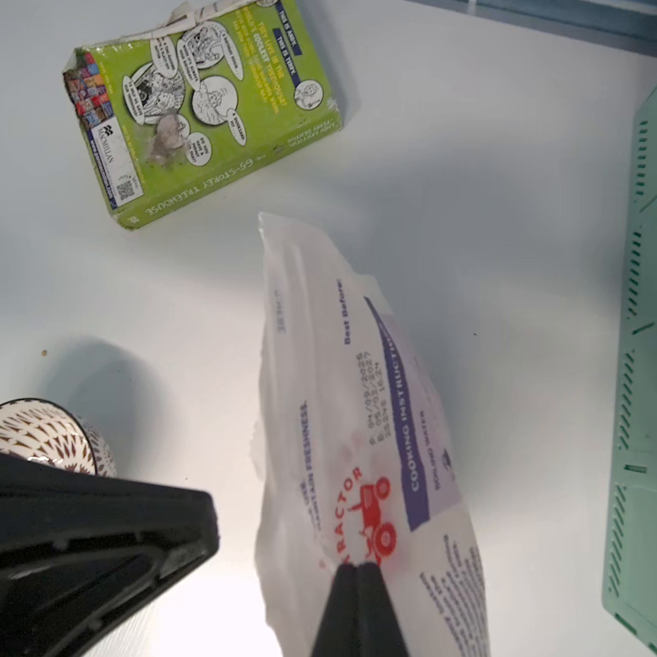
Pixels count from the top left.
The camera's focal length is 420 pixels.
Query: For this image, determine the depth of the green-covered book.
(A) 171 mm
(B) 317 mm
Result: B
Query: What does the green-covered book measure lengthwise?
(A) 185 mm
(B) 330 mm
(C) 103 mm
(D) 58 mm
Result: A
